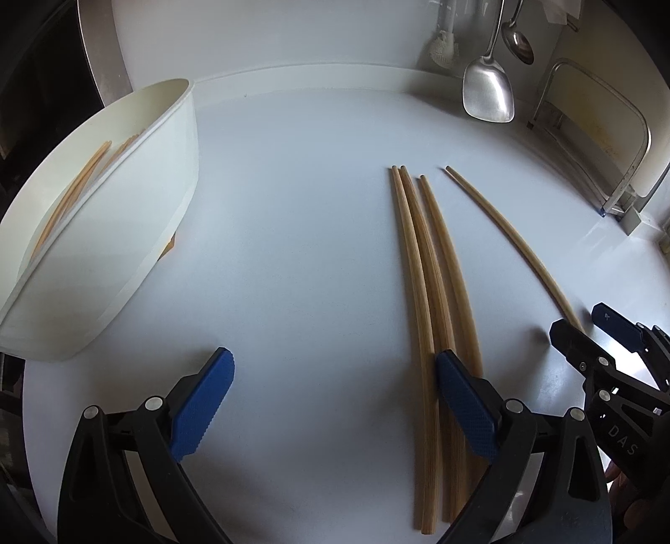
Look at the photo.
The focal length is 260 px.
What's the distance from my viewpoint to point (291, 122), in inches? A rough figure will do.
9 inches.
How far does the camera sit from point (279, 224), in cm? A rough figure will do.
16 centimetres.
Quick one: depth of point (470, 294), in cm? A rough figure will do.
14 centimetres.
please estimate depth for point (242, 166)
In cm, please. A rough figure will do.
19 centimetres.
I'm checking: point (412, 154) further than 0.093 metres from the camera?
Yes.
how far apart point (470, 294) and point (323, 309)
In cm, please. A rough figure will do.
9 centimetres.
